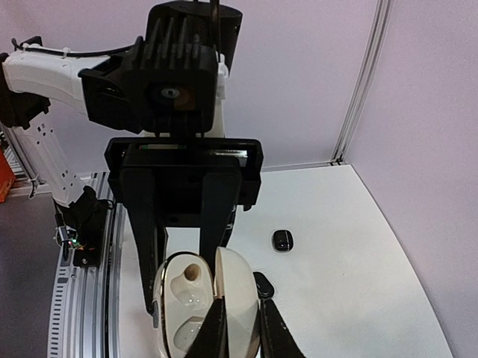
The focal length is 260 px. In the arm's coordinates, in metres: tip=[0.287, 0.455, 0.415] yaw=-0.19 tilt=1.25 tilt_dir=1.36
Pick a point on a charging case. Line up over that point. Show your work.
Charging case: pixel (187, 290)
Where the gripper would land: (243, 309)
Gap right in the picture ≈ -0.023 m
Gap up in the picture ≈ 0.008 m
Picture right, in the arm's axes = (cos(yaw), sin(yaw)) = (cos(-0.19), sin(-0.19)) = (0.982, -0.189)
Picture up, in the arm's axes = (-sin(yaw), cos(yaw)) = (0.189, 0.982)
Move = gap right · picture right + gap up · picture up = -0.023 · (0.982, -0.189) + 0.008 · (0.189, 0.982) = (-0.021, 0.012) m
New position = tip + move = (0.287, 0.455) + (-0.021, 0.012) = (0.266, 0.467) m
Length of the move = √((-0.021)² + 0.012²) = 0.024 m
Already lined up (within 0.02 m)? 0.024 ≥ 0.02, so no
